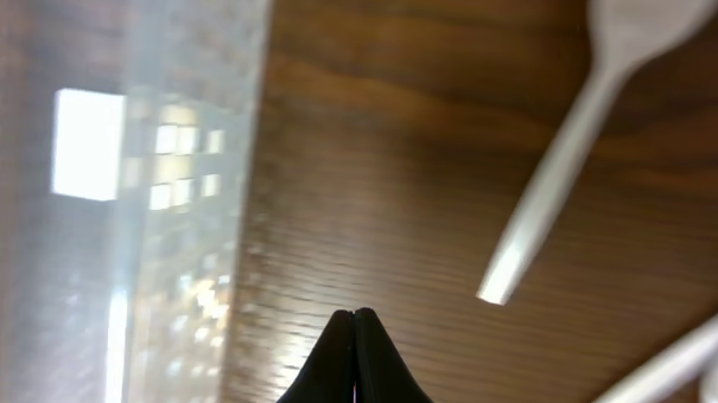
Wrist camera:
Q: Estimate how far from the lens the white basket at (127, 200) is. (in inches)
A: 6.6 inches.
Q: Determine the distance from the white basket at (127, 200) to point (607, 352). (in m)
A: 0.218 meters.
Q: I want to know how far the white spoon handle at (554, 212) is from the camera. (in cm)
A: 16.0 centimeters.
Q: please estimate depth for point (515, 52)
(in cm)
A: 15.3 centimeters.
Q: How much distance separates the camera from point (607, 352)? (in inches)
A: 6.6 inches.
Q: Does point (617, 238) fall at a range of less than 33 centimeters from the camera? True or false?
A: True.
